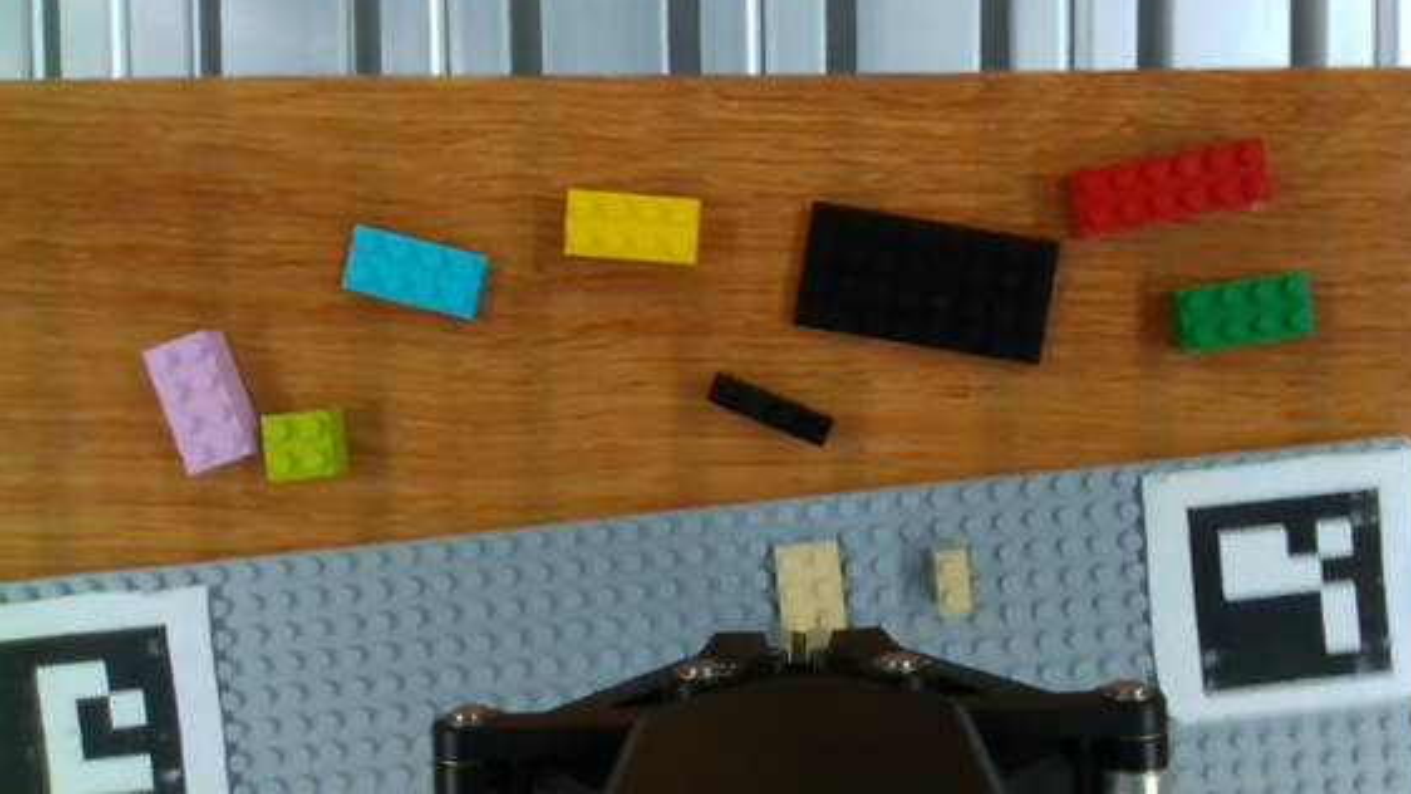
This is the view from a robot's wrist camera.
<question>Could you tell me the width of the black block seen at [930, 282]? (in inches)</question>
<answer>About 1.2 in</answer>
<question>Do you know how wide the green Lego block seen at [1246, 312] is? (in inches)</question>
<answer>About 0.6 in</answer>
<question>The red block seen at [1191, 182] — how wide is it in reality? (in inches)</question>
<answer>About 0.6 in</answer>
<question>Give me the longest visible dimension of the green Lego block seen at [1246, 312]. (in inches)</question>
<answer>About 1.3 in</answer>
<question>The green Lego block seen at [1246, 312] from the black block seen at [930, 282], distance? (in inches)</question>
<answer>About 3.1 in</answer>
